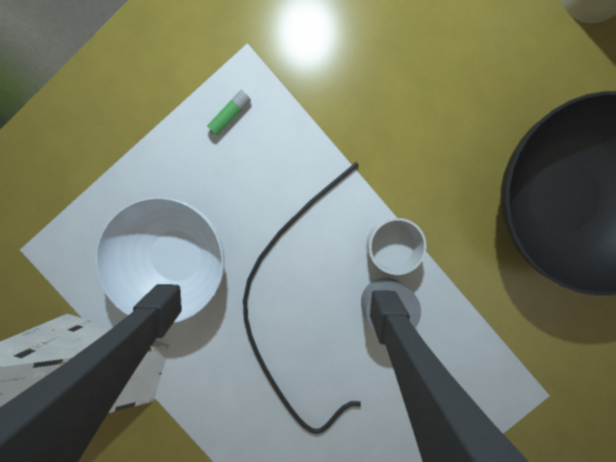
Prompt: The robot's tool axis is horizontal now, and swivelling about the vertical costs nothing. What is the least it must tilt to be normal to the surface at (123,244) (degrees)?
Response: around 44 deg

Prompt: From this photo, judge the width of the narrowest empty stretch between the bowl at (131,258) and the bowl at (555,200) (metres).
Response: around 0.257 metres

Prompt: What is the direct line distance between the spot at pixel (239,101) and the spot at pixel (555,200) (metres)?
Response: around 0.335 metres

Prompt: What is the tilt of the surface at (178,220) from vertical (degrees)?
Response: around 58 deg

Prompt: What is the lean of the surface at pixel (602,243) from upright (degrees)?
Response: around 56 deg

